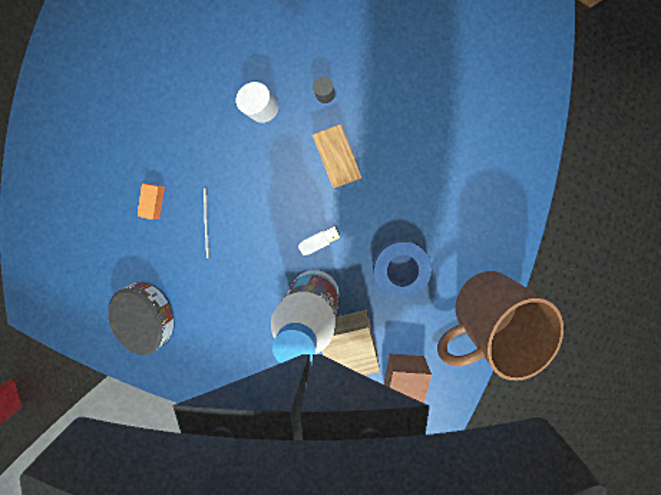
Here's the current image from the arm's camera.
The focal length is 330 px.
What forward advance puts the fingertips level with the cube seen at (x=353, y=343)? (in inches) Around 6.5 inches
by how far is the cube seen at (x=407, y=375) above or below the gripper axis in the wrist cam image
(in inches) Down by 4.1 inches
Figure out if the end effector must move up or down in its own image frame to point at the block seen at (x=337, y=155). Up
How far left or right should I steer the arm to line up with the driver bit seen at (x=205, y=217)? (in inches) Left by 5.0 inches
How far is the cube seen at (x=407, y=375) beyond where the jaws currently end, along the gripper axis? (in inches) Around 6.7 inches
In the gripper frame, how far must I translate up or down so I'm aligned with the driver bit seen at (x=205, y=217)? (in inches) Up by 2.1 inches
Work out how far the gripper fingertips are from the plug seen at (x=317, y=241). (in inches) Around 8.1 inches
